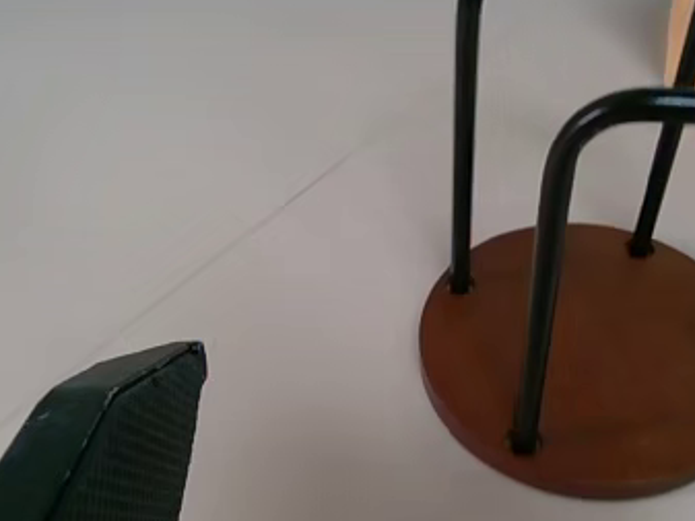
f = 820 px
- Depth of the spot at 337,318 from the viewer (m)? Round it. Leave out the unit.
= 0.27
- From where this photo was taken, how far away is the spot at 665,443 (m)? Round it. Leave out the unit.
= 0.21
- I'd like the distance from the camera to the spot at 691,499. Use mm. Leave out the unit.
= 214
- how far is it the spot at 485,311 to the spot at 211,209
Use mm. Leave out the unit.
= 120
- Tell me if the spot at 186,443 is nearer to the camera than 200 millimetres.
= yes
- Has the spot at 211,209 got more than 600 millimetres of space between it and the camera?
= no
